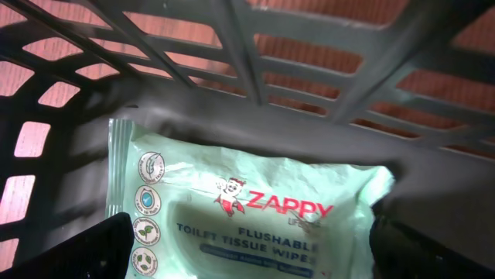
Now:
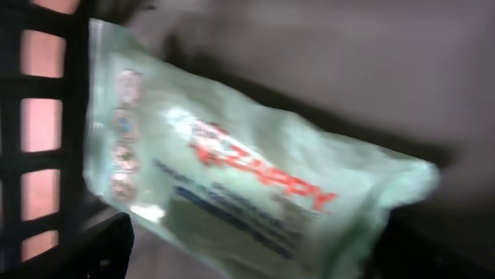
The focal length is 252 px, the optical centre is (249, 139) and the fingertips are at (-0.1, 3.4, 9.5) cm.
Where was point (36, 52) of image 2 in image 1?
[28, 139]
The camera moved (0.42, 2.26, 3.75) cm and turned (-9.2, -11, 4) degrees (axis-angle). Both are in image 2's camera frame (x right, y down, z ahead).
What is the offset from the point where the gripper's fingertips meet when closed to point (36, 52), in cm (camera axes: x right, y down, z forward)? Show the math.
Same point in image 1: (28, 139)
Lens distortion: small
Without the rotation = (28, 139) rotated by (9.2, 11, -4) degrees = (100, 113)
Disparity in x = 100 - 36 = 64 px
Pixels from centre = 100 - 249 = -149 px
Depth = (focal length * move right - pixels from centre * move ahead) / disparity = (252 * 0.42 - (-149) * 3.75) / 64 = (105.84 - (-558.75)) / 64 = 664.59 / 64 = 10.4 cm
Right of the camera = (x - centre x) * depth / focal length = (36 - 249) * 10.4 / 252 = -8.8 cm
Down from the camera = (y - centre y) * depth / focal length = (52 - 139) * 10.4 / 252 = -3.6 cm
From the fingertips = (right, down, depth) - fingertips = (-8.8, -3.6, 10.4) - (-0.1, 3.4, 9.5) = (-8.7, -7.0, 0.9) cm
Between the fingers? no
